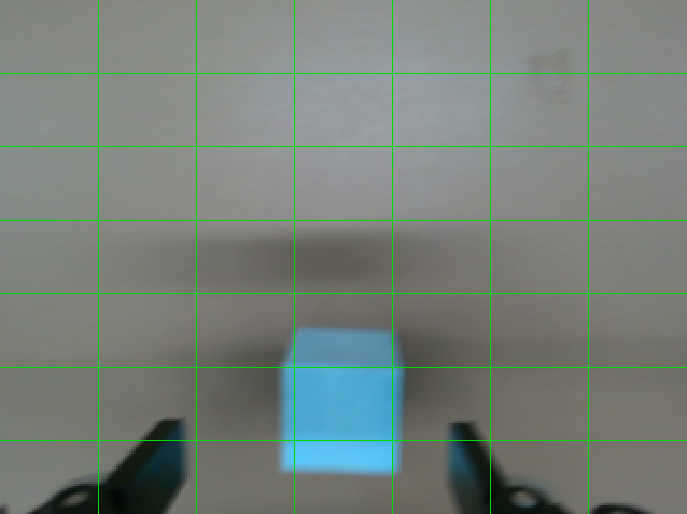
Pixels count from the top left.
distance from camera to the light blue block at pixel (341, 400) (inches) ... 8.9
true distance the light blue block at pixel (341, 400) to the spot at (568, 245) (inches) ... 6.4
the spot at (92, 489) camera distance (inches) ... 4.3
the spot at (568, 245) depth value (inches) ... 10.6
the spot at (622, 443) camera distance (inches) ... 11.5
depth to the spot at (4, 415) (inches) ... 11.6
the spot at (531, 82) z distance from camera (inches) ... 9.9
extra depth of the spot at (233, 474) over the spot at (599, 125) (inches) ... 1.7
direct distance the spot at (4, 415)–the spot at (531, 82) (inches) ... 15.3
